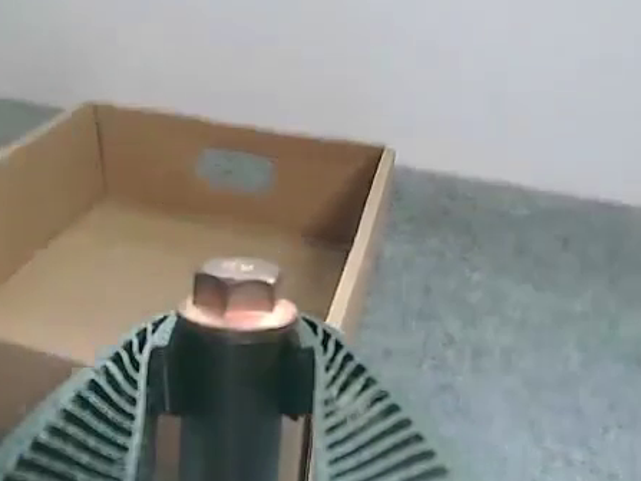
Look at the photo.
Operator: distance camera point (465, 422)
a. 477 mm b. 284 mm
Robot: b. 284 mm
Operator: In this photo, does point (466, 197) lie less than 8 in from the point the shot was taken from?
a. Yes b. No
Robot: b. No
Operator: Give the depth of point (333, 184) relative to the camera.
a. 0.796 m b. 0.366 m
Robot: b. 0.366 m
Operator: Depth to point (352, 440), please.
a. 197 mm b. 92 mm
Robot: b. 92 mm
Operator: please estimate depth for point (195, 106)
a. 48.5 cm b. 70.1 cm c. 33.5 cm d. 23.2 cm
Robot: a. 48.5 cm
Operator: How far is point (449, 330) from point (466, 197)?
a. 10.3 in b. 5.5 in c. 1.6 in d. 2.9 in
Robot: b. 5.5 in
